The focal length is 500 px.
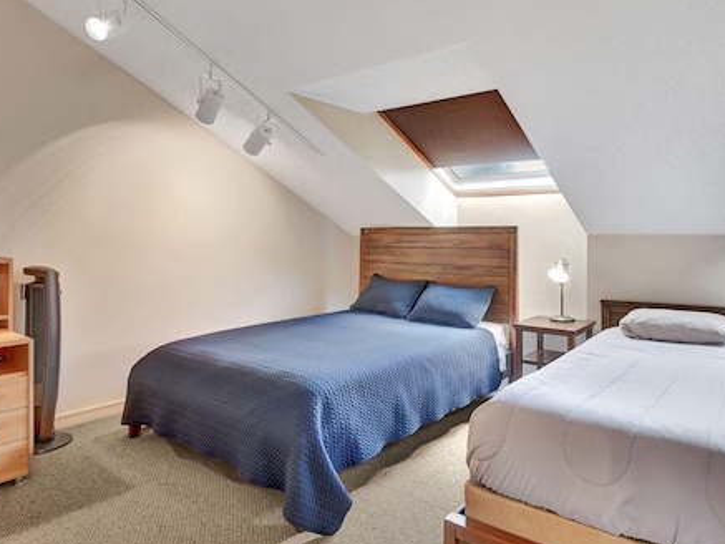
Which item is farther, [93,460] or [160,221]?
[160,221]

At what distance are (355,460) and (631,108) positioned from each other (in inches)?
85.7

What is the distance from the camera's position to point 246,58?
298 centimetres

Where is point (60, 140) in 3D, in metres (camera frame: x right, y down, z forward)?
(-1.84, -0.82, 3.35)

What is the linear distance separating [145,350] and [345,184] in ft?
6.25

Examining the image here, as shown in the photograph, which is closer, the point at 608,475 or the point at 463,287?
the point at 608,475

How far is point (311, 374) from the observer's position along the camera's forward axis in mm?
2462

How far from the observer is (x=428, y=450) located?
9.54ft

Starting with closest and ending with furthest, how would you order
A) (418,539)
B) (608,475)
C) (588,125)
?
(608,475) < (418,539) < (588,125)

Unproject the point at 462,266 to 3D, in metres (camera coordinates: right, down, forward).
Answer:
(0.87, -0.05, 4.22)

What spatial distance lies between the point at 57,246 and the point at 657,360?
11.5 feet

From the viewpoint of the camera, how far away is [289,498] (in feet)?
6.95

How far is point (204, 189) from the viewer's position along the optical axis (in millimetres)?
4036

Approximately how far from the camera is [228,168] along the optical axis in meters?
4.17

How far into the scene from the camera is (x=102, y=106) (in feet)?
11.4

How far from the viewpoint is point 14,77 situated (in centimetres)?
316

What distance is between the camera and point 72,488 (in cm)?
264

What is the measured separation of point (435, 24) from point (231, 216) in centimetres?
252

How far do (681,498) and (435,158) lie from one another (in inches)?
125

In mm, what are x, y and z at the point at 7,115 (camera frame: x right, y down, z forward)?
(-2018, -910, 3155)

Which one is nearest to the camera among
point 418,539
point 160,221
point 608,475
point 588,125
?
point 608,475

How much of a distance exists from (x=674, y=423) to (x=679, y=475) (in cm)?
20
